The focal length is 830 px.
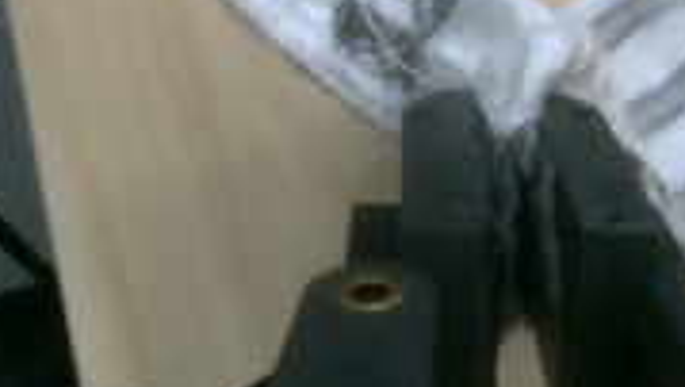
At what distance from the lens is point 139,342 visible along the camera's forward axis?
0.232 meters

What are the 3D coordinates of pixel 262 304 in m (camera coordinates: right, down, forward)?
(-0.021, 0.030, 0.236)

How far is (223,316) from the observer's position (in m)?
0.235

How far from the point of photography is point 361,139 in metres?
0.268

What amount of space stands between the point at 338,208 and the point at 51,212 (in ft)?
0.281

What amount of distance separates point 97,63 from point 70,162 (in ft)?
0.141

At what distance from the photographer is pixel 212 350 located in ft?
0.752

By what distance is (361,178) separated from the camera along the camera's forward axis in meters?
0.258

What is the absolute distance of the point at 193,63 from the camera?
0.292 metres

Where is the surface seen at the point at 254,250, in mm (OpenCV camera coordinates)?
(-25, 16, 246)

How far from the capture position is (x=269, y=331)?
0.760 ft

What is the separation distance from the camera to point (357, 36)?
11.3cm

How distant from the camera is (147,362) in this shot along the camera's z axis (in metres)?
0.229

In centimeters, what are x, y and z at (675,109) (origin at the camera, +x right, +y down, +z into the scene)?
(10.9, -2.7, 26.4)
